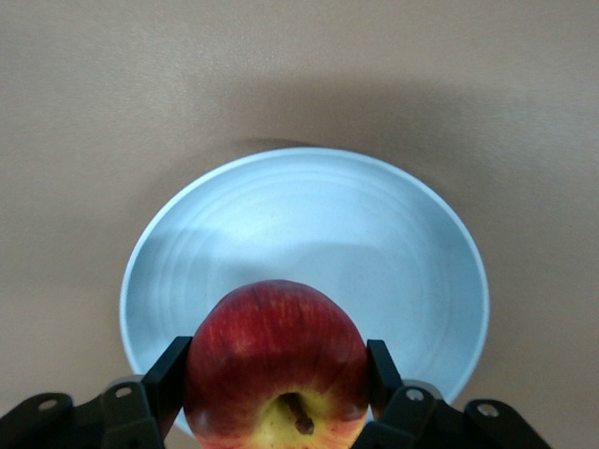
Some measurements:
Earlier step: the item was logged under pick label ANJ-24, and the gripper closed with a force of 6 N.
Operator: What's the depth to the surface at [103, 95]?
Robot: Its depth is about 186 mm.
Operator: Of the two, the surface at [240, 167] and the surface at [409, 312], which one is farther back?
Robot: It would be the surface at [409, 312].
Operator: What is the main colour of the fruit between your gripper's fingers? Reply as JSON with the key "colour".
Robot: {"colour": "red"}
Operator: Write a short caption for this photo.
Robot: A robot gripper holds a piece of fruit over a round plate.
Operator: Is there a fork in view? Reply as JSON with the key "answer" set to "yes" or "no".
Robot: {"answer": "no"}
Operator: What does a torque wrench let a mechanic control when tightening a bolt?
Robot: It lets the mechanic control how much torque is applied to the bolt.
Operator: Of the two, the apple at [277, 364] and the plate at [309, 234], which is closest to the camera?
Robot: I'd say the apple.
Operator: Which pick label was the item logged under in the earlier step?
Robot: The item was logged under pick label ANJ-24.
